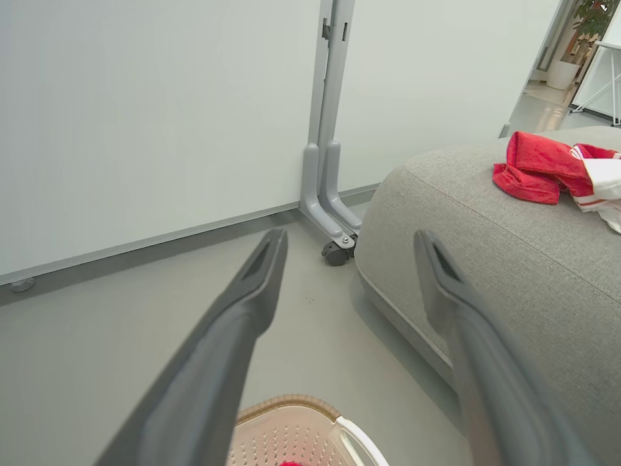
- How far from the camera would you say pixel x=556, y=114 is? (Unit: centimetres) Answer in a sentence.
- Pixel x=556, y=114 sits about 265.5 cm away.
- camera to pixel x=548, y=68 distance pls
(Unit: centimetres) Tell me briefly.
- 346.7 cm.
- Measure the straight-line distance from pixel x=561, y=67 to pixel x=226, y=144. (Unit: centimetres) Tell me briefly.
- ~439.4 cm
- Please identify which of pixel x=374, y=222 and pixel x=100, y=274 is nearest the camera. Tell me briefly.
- pixel x=374, y=222
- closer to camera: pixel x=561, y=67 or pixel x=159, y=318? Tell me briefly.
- Pixel x=159, y=318, I think.
